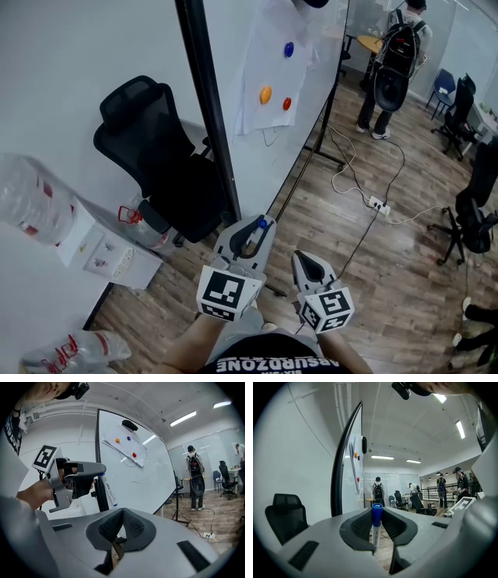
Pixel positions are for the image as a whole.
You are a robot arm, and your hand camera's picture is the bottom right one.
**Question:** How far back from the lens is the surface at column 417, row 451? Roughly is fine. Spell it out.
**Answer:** eleven feet

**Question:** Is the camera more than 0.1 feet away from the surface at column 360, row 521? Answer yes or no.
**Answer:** yes

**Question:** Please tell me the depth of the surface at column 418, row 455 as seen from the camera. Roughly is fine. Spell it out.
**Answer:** thirteen feet

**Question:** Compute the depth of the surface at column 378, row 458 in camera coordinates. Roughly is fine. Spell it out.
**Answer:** ten feet

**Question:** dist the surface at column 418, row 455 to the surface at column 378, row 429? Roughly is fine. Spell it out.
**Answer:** twelve feet

